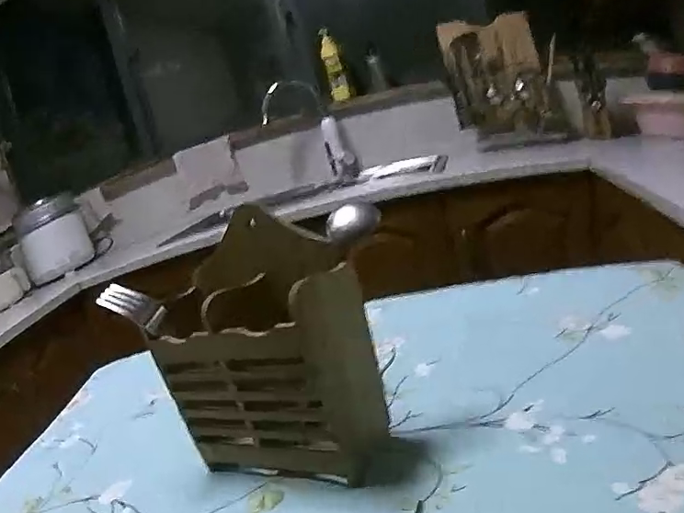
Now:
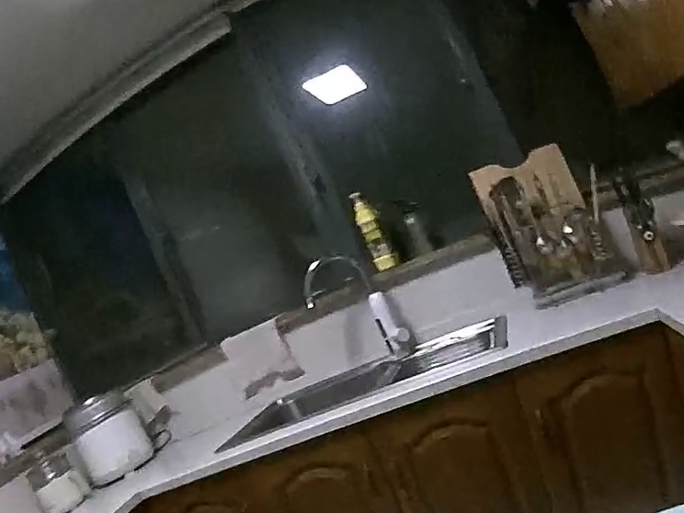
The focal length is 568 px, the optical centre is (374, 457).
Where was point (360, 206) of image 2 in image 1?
[326, 41]
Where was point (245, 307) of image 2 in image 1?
[200, 131]
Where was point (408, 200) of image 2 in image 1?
[373, 43]
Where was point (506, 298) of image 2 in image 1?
[451, 142]
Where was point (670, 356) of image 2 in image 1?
[593, 207]
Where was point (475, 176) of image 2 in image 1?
[440, 29]
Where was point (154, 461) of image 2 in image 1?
[94, 262]
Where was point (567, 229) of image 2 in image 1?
[519, 85]
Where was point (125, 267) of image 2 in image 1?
[88, 84]
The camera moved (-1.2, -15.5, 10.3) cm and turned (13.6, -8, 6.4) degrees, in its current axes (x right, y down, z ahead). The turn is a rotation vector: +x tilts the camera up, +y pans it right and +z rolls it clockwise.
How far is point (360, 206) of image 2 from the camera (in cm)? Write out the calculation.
Match in image 1: (326, 41)
Lens distortion: too large to triangulate
Estimated depth ≈ 160.9 cm
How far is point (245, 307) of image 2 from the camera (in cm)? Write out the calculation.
Match in image 1: (200, 131)
Lens distortion: too large to triangulate
Estimated depth ≈ 200.0 cm
